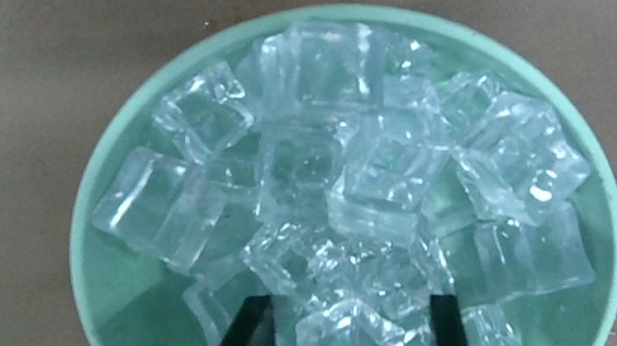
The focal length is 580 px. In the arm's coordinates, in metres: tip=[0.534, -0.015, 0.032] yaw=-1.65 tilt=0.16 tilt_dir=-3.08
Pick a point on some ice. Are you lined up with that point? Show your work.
Ice: at (521, 167)
Spot straight below the gripper: (350, 325)
Gap right in the picture ≈ 0.043 m
Gap up in the picture ≈ 0.051 m
Picture right, in the arm's axes = (cos(yaw), sin(yaw)) = (cos(-1.65), sin(-1.65)) = (-0.079, -0.997)
Picture up, in the arm's axes = (-sin(yaw), cos(yaw)) = (0.997, -0.079)
Move = gap right × picture right + gap up × picture up = 0.043 × (-0.079, -0.997) + 0.051 × (0.997, -0.079) = (0.047, -0.047) m
Target = tip + move = (0.534, -0.015) + (0.047, -0.047) = (0.581, -0.062) m
Distance to move = √(0.047² + (-0.047)²) = 0.066 m
Lined up (within 0.02 m)? 0.066 ≥ 0.02, so no
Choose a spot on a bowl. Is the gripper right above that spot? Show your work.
Bowl: at (142, 333)
Spot straight below the gripper: (350, 325)
Gap right in the picture ≈ -0.055 m
Gap up in the picture ≈ 0.006 m
Picture right, in the arm's axes = (cos(yaw), sin(yaw)) = (cos(-1.65), sin(-1.65)) = (-0.079, -0.997)
Picture up, in the arm's axes = (-sin(yaw), cos(yaw)) = (0.997, -0.079)
Move = gap right × picture right + gap up × picture up = -0.055 × (-0.079, -0.997) + 0.006 × (0.997, -0.079) = (0.010, 0.054) m
Target = tip + move = (0.534, -0.015) + (0.010, 0.054) = (0.544, 0.039) m
Distance to move = √(0.010² + 0.054²) = 0.055 m
Lined up (within 0.02 m)? 0.055 ≥ 0.02, so no
